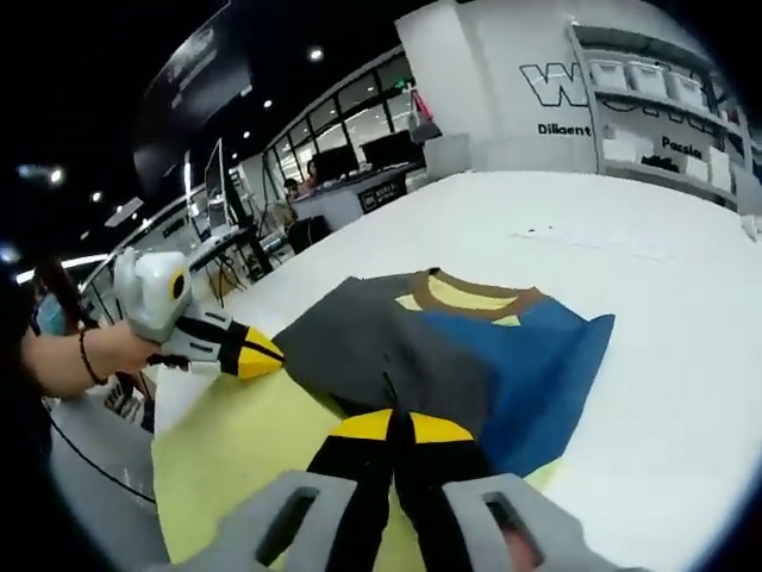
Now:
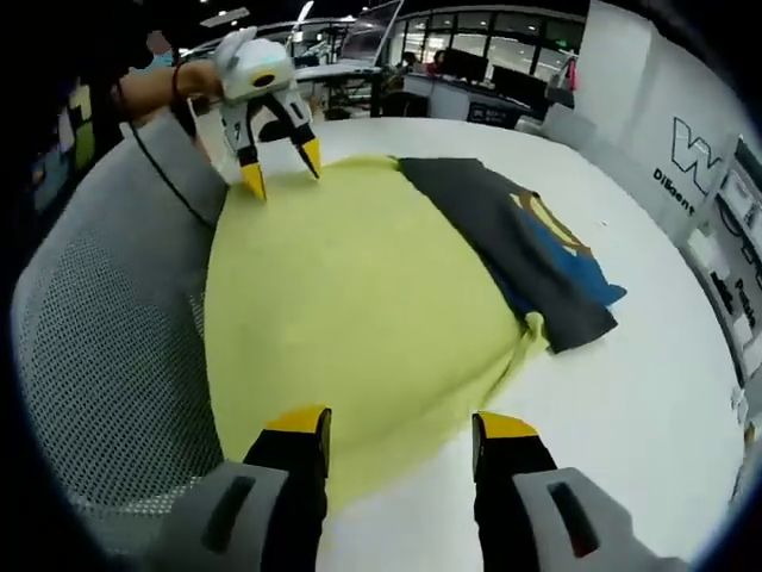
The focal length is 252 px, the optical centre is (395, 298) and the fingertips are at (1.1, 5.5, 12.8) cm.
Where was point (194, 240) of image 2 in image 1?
[150, 525]
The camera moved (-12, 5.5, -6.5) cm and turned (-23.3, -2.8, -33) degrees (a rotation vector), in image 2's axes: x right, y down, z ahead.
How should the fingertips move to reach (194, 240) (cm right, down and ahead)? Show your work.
In image 1: (150, 525)
Lens distortion: too large to triangulate
Estimated depth ≈ 19.3 cm
Right of the camera ≈ -20.8 cm
Down from the camera ≈ -6.0 cm
From the fingertips = (right, down, depth) − fingertips = (-20.8, -6.0, 19.3) − (1.1, 5.5, 12.8) = (-21.9, -11.5, 6.5) cm
Between the fingers? no
